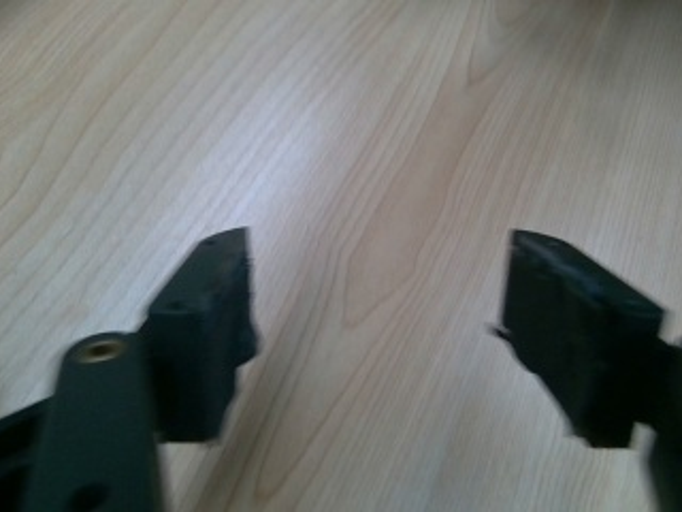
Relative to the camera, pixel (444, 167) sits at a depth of 187 mm.
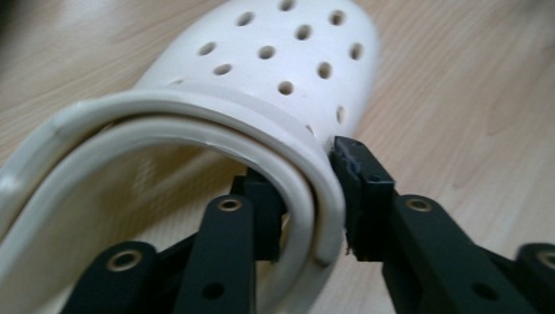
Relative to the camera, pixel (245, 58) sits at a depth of 115 mm.
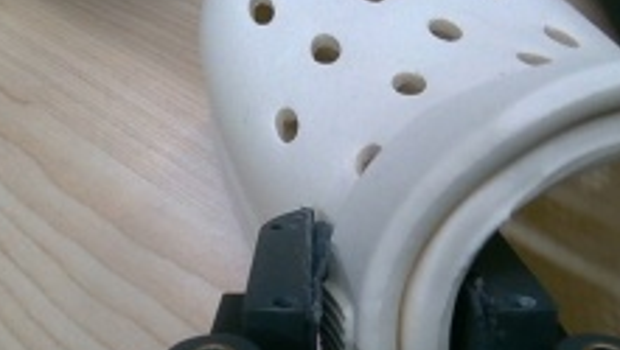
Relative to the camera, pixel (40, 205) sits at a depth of 211 mm.
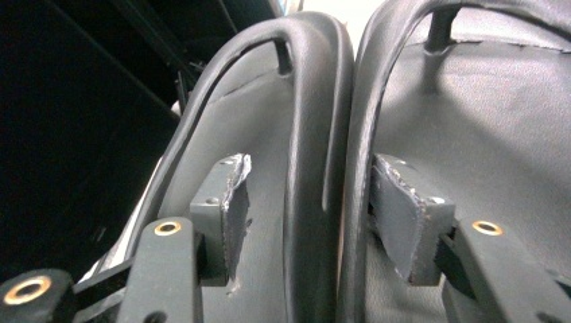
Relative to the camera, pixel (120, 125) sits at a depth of 1263 mm.
